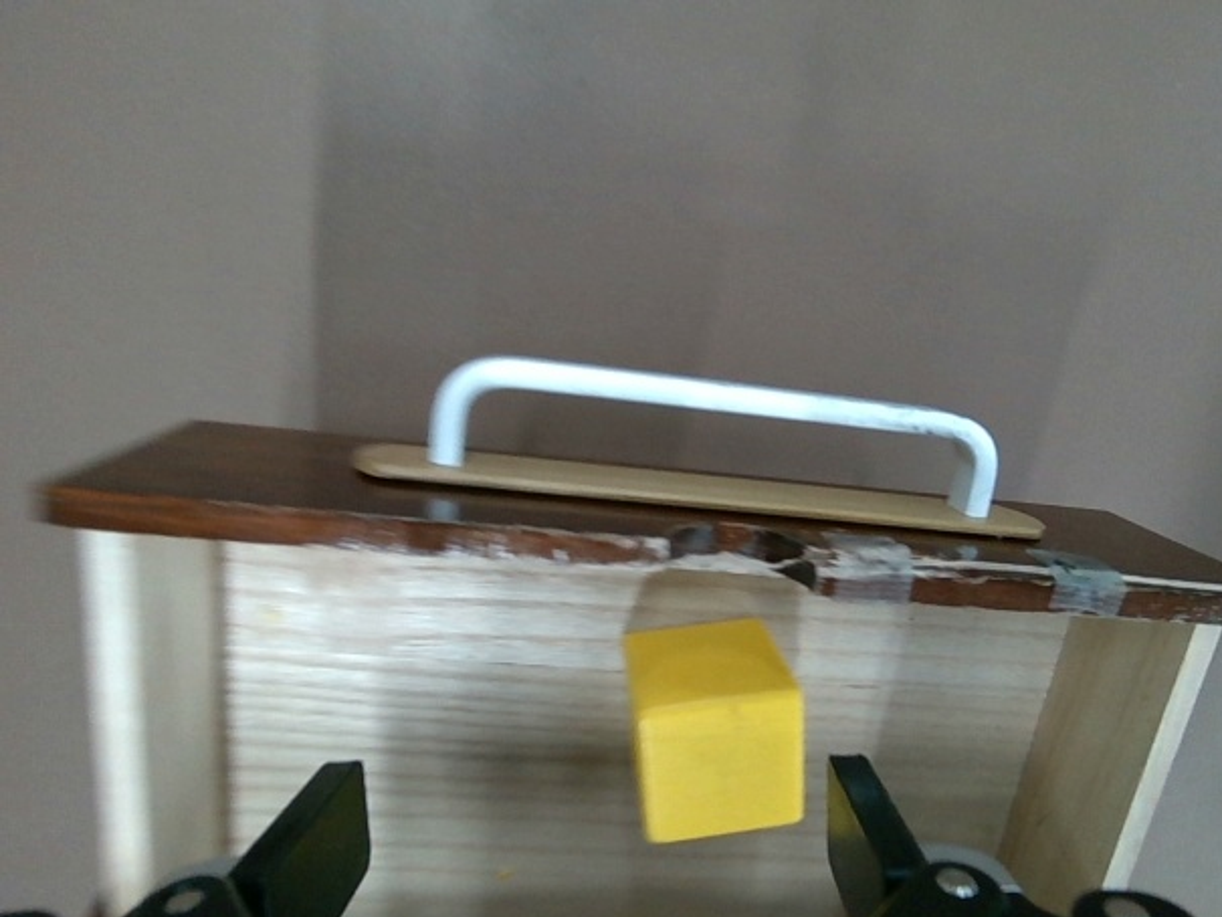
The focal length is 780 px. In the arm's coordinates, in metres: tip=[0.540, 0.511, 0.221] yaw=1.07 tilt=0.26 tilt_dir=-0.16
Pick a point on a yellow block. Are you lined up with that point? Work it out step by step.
Yellow block: at (711, 726)
Going straight down, the gripper lands at: (581, 450)
Offset right in the picture: about 0.034 m
Offset up in the picture: about -0.031 m
Picture right, in the arm's axes = (cos(yaw), sin(yaw)) = (cos(1.07), sin(1.07)) = (0.480, 0.877)
Picture up, in the arm's axes = (-sin(yaw), cos(yaw)) = (-0.877, 0.480)
Move = offset right * picture right + offset up * picture up = 0.034 * (0.480, 0.877) + (-0.031) * (-0.877, 0.480) = (0.044, 0.015) m
New position = tip + move = (0.540, 0.511) + (0.044, 0.015) = (0.584, 0.526) m
Length of the move = sqrt(0.044^2 + 0.015^2) = 0.046 m
Lined up (within 0.02 m)? 0.046 >= 0.02, so no
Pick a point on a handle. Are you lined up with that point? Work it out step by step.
Handle: at (705, 402)
Going straight down, the gripper lands at: (581, 450)
Offset right in the picture: about 0.035 m
Offset up in the picture: about 0.059 m
Picture right, in the arm's axes = (cos(yaw), sin(yaw)) = (cos(1.07), sin(1.07)) = (0.480, 0.877)
Picture up, in the arm's axes = (-sin(yaw), cos(yaw)) = (-0.877, 0.480)
Move = offset right * picture right + offset up * picture up = 0.035 * (0.480, 0.877) + 0.059 * (-0.877, 0.480) = (-0.035, 0.059) m
New position = tip + move = (0.540, 0.511) + (-0.035, 0.059) = (0.505, 0.570) m
Length of the move = sqrt((-0.035)^2 + 0.059^2) = 0.069 m
Lined up (within 0.02 m)? 0.069 >= 0.02, so no
